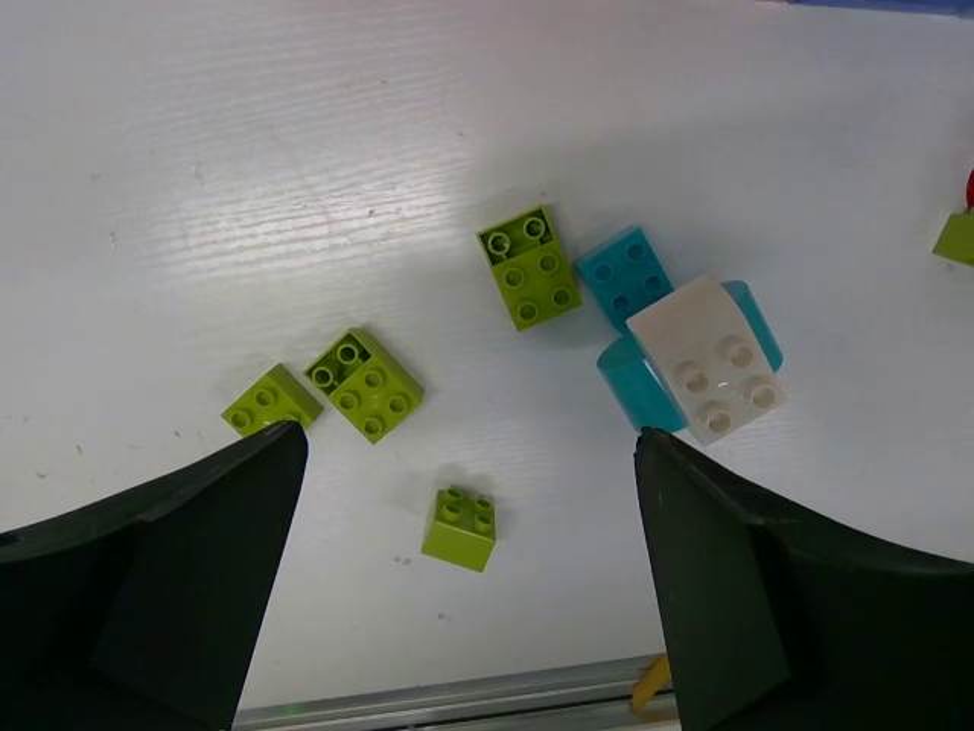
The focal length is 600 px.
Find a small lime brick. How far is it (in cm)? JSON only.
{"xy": [460, 527], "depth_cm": 27.9}
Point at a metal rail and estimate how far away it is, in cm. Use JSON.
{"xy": [458, 702], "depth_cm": 34.7}
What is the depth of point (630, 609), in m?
0.33
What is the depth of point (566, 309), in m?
0.27
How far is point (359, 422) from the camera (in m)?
0.28
